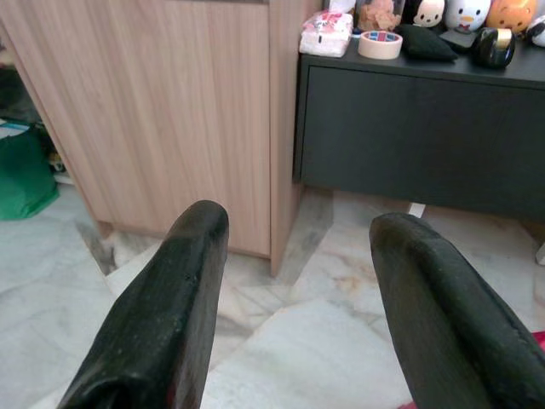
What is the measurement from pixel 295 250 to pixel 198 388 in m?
0.96

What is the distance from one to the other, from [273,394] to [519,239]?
0.87 metres

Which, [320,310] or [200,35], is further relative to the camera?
[320,310]

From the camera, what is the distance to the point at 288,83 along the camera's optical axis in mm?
689

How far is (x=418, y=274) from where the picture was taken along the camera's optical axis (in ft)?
0.24

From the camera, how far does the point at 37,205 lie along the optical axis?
1127 mm

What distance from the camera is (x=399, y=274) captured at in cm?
8.3

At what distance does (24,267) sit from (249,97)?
823 mm

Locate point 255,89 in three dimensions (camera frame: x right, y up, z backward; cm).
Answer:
(-3.7, 20.1, -61.5)

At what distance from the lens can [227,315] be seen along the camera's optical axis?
86.4cm

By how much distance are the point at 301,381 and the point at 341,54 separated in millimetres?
696

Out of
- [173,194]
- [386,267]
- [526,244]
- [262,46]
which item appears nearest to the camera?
[386,267]

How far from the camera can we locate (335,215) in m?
1.14

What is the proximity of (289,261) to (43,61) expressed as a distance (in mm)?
736

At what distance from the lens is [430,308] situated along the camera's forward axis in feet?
0.22

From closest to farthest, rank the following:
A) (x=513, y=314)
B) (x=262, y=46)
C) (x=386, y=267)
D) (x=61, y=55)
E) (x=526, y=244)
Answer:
(x=513, y=314)
(x=386, y=267)
(x=262, y=46)
(x=61, y=55)
(x=526, y=244)

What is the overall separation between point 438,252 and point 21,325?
1048mm

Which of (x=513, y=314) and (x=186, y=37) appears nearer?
(x=513, y=314)

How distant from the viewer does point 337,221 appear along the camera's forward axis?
3.667 ft

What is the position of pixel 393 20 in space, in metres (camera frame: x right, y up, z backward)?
(0.277, 0.431, -0.815)

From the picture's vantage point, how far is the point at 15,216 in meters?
1.09

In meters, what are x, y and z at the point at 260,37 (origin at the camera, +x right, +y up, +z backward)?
(-0.025, 0.264, -0.554)

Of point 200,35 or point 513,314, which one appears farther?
point 200,35
